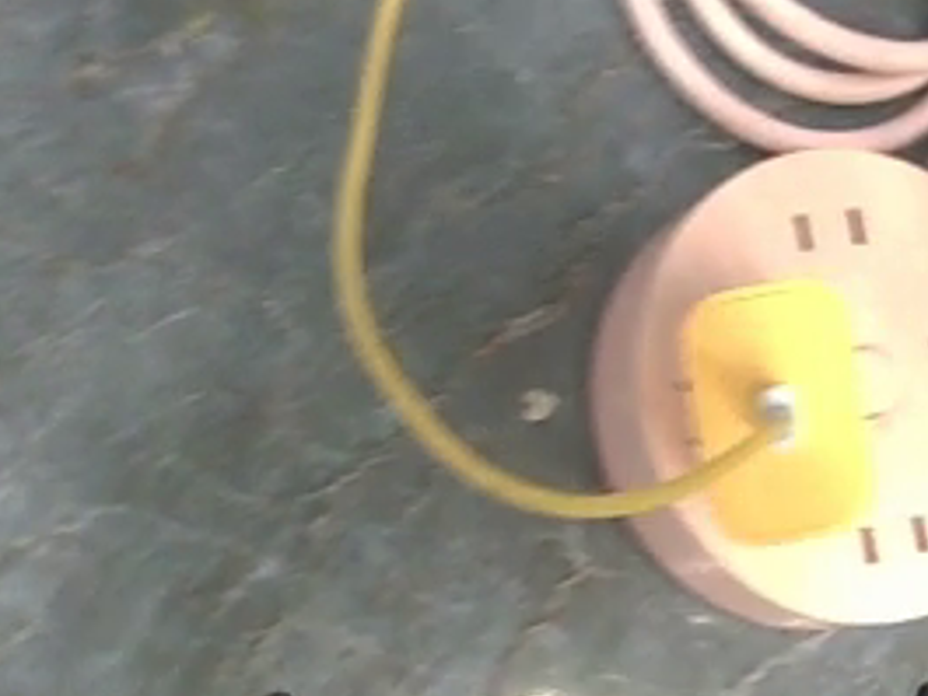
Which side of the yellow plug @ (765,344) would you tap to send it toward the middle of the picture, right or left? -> right
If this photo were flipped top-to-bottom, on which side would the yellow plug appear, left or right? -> right
